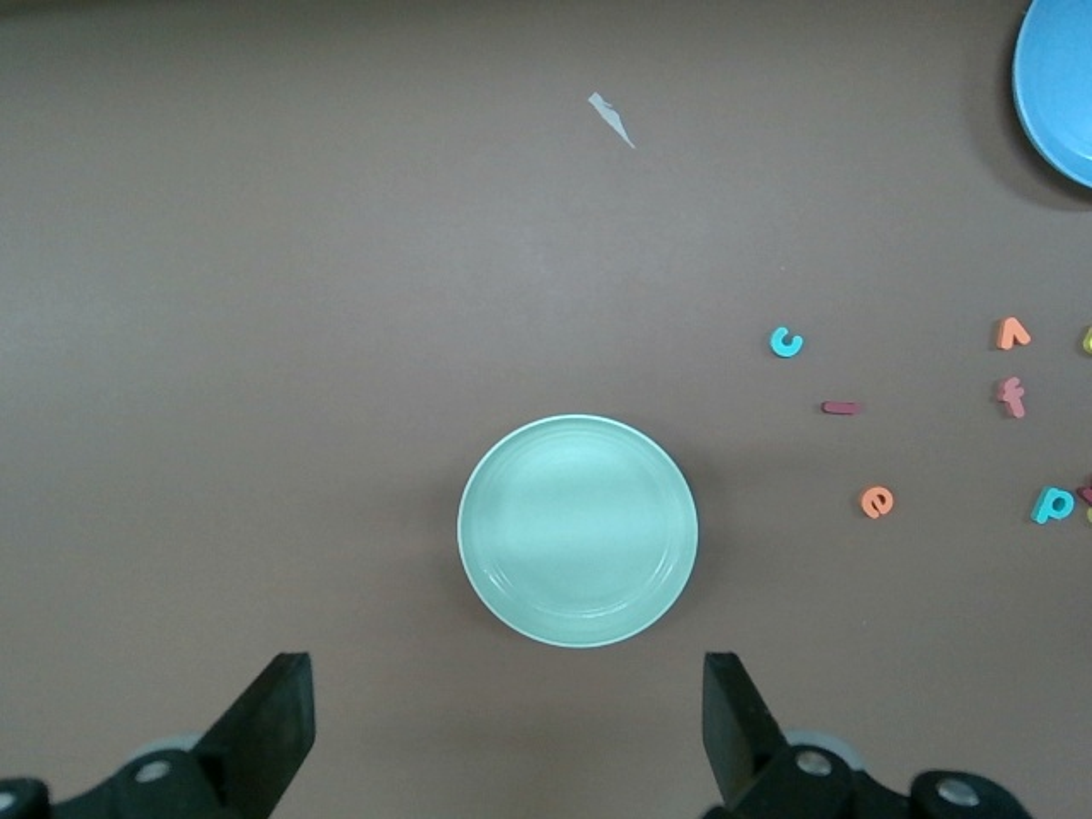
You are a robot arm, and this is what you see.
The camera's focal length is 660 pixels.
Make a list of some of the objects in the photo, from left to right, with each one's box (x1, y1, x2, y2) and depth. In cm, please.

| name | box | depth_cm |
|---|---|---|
| mint green plate | [457, 415, 698, 647] | 56.2 |
| blue letter | [770, 326, 804, 358] | 53.7 |
| orange letter | [860, 486, 894, 519] | 54.8 |
| orange letter | [996, 316, 1031, 350] | 52.6 |
| blue letter | [1031, 486, 1075, 524] | 54.6 |

